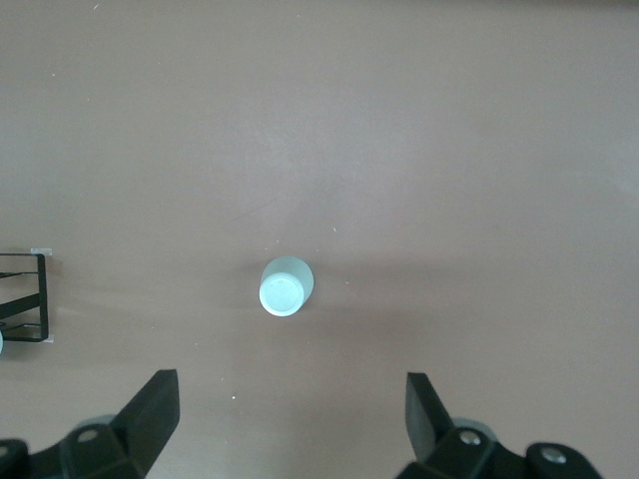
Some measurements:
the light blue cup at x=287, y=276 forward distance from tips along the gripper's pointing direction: 0.321 m.
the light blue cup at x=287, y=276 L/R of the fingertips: Left.
